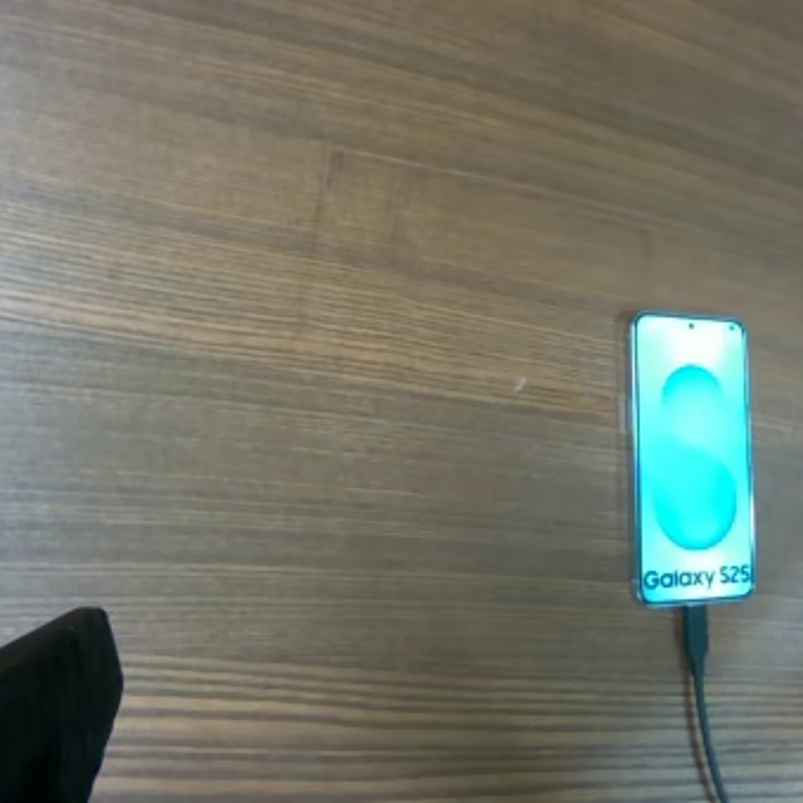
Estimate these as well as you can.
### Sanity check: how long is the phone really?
144mm

